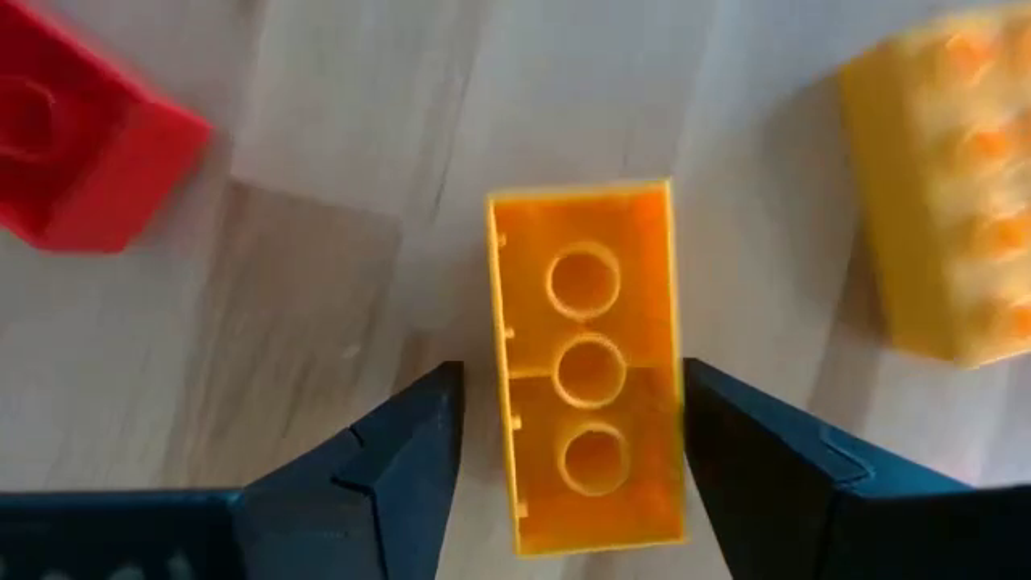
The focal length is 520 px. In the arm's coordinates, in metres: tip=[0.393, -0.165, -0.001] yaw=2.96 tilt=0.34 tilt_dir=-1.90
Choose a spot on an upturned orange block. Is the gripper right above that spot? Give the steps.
Upturned orange block: pixel (588, 363)
Spot straight below the gripper: (577, 380)
Offset right in the picture: about 0.000 m
Offset up in the picture: about 0.006 m
Picture right, in the arm's axes = (cos(yaw), sin(yaw)) = (cos(2.96), sin(2.96)) = (-0.984, 0.181)
Picture up, in the arm's axes = (-sin(yaw), cos(yaw)) = (-0.181, -0.984)
Move = offset right * picture right + offset up * picture up = 0.000 * (-0.984, 0.181) + 0.006 * (-0.181, -0.984) = (-0.001, -0.006) m
New position = tip + move = (0.393, -0.165) + (-0.001, -0.006) = (0.392, -0.171) m
Distance to move = sqrt((-0.001)^2 + (-0.006)^2) = 0.006 m
Lined up (within 0.02 m)? 0.006 < 0.02, so yes
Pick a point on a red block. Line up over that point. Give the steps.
Red block: pixel (81, 153)
Spot straight below the gripper: (577, 380)
Offset right in the picture: about -0.086 m
Offset up in the picture: about 0.042 m
Picture right, in the arm's axes = (cos(yaw), sin(yaw)) = (cos(2.96), sin(2.96)) = (-0.984, 0.181)
Picture up, in the arm's axes = (-sin(yaw), cos(yaw)) = (-0.181, -0.984)
Move = offset right * picture right + offset up * picture up = -0.086 * (-0.984, 0.181) + 0.042 * (-0.181, -0.984) = (0.077, -0.057) m
New position = tip + move = (0.393, -0.165) + (0.077, -0.057) = (0.470, -0.222) m
Distance to move = sqrt(0.077^2 + (-0.057)^2) = 0.096 m
Already lined up (within 0.02 m)? 0.096 >= 0.02, so no
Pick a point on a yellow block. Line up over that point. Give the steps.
Yellow block: pixel (951, 194)
Spot straight below the gripper: (577, 380)
Offset right in the picture: about 0.067 m
Offset up in the picture: about 0.037 m
Picture right, in the arm's axes = (cos(yaw), sin(yaw)) = (cos(2.96), sin(2.96)) = (-0.984, 0.181)
Picture up, in the arm's axes = (-sin(yaw), cos(yaw)) = (-0.181, -0.984)
Move = offset right * picture right + offset up * picture up = 0.067 * (-0.984, 0.181) + 0.037 * (-0.181, -0.984) = (-0.073, -0.024) m
New position = tip + move = (0.393, -0.165) + (-0.073, -0.024) = (0.320, -0.189) m
Distance to move = sqrt((-0.073)^2 + (-0.024)^2) = 0.077 m
Already lined up (within 0.02 m)? 0.077 >= 0.02, so no
